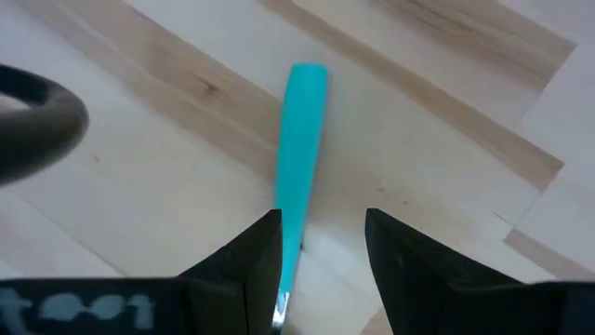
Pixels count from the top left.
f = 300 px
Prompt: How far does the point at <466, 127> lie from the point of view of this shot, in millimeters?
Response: Along the camera's viewing axis, the point at <466, 127> is 140 millimeters out.

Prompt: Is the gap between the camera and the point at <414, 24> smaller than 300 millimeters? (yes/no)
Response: yes

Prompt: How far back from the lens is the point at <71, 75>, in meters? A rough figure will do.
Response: From the viewpoint of this photo, the point at <71, 75> is 0.18 meters away.

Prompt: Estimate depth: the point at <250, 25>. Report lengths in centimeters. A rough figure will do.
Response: Along the camera's viewing axis, the point at <250, 25> is 16 centimeters out.

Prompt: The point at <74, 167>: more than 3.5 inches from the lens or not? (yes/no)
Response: yes

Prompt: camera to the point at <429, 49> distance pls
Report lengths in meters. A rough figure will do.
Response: The range from the camera to the point at <429, 49> is 0.14 meters.

